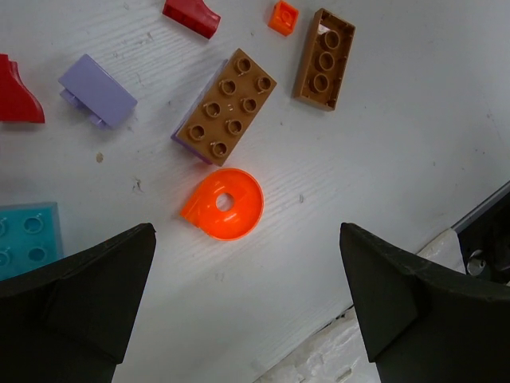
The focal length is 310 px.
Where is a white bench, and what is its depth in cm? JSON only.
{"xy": [414, 120], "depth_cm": 28.1}
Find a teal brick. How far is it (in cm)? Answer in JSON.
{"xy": [28, 239], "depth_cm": 16.1}
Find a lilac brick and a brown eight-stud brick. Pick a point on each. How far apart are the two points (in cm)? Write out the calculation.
Lilac brick: at (97, 89), depth ≈ 15.4 cm
Brown eight-stud brick: at (225, 105), depth ≈ 18.2 cm
Gap in the image plane ≈ 6.1 cm
Depth gap = 18.2 − 15.4 = 2.8 cm
Straight-line distance = √(gap in the image plane² + depth gap²) = √(6.1² + 2.8²) = 6.7 cm
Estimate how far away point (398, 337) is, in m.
0.089
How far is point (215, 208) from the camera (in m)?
0.205
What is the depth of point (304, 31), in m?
0.227
